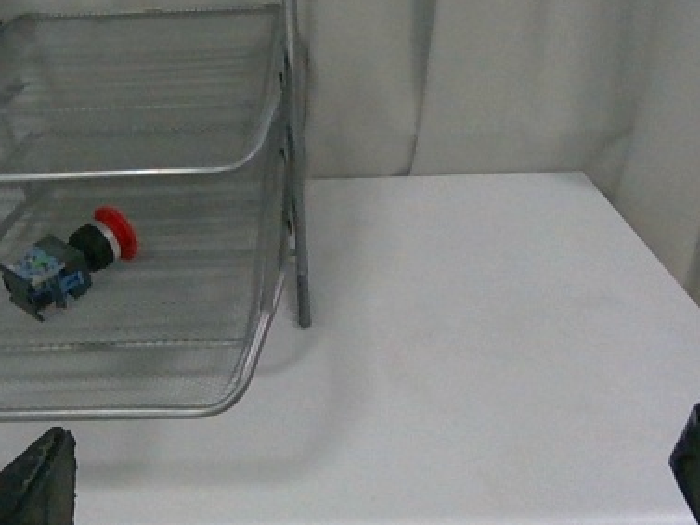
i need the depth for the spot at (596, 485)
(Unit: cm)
About 44.1 cm.
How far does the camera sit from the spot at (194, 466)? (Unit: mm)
Looks like 441 mm.
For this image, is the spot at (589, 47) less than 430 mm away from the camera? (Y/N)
N
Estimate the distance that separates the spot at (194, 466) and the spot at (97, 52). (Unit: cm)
It comes to 39.7 cm.
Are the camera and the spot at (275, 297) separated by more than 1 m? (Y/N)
N
